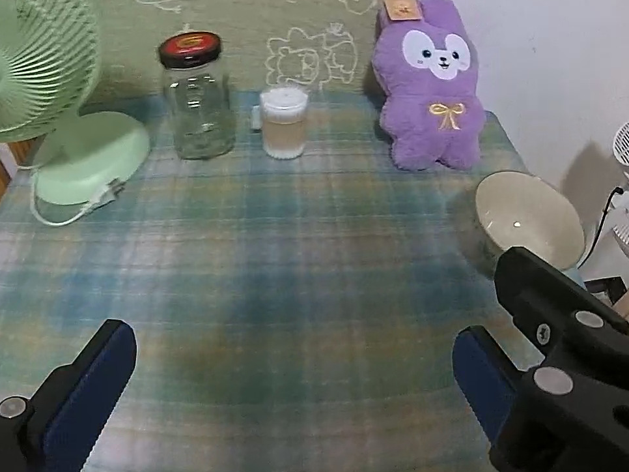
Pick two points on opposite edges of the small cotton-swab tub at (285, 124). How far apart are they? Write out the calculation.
Actual span ≈ 8.3 cm
Opposite edges: (277, 157), (281, 86)
Apparent span = sqrt((281 - 277)^2 + (157 - 86)^2) = 71 px
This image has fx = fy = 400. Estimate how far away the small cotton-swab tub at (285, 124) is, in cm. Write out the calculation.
Depth = focal length * actual span / apparent span = 400 * 8.3 / 71 = 46.8 cm
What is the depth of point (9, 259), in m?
0.366
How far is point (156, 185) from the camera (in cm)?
44.5
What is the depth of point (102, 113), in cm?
50.9
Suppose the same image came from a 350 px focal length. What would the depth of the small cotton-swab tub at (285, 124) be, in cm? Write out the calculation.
Depth = focal length * actual span / apparent span = 350 * 8.3 / 71 = 40.9 cm
